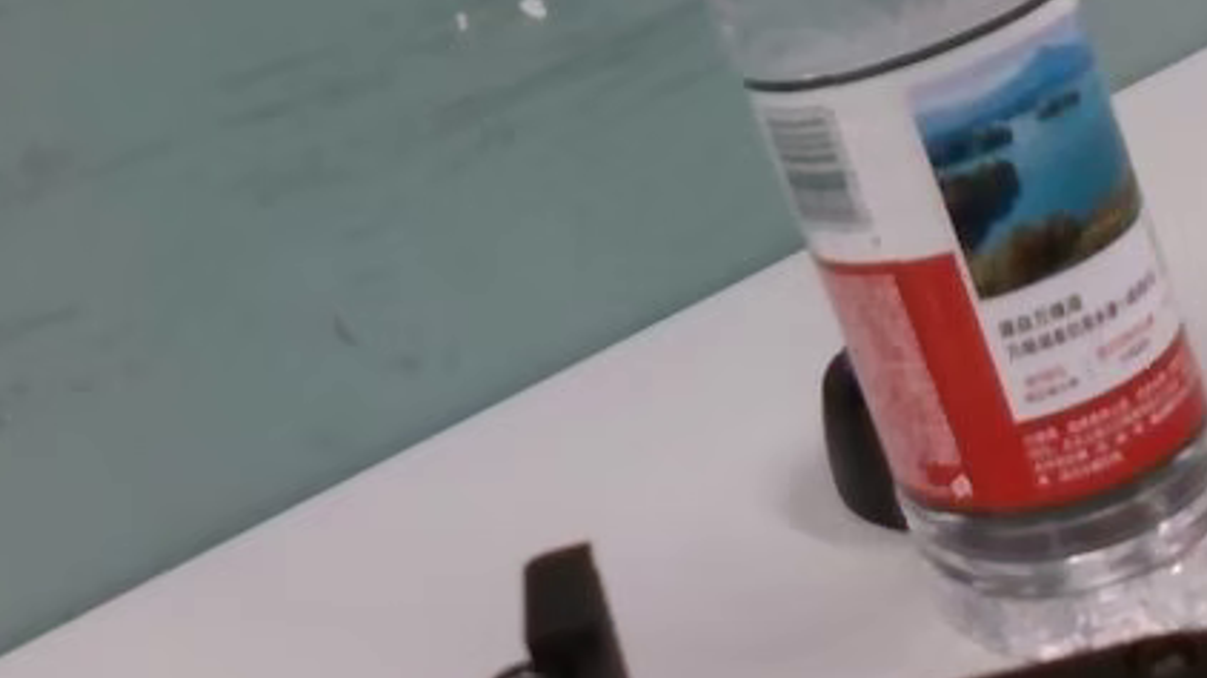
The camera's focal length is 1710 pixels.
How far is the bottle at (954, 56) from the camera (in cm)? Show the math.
Real size ≈ 5.9 cm
Edge pixels: (763, 128), (1077, 10)
Size in the image = √((1077 - 763)² + (128 - 10)²) = 335 px
Distance = focal length · real size / size in the image = 1710 · 5.9 / 335 = 30.1 cm
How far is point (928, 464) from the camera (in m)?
0.331
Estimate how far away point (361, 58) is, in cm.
58.1
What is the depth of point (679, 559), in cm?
43.9
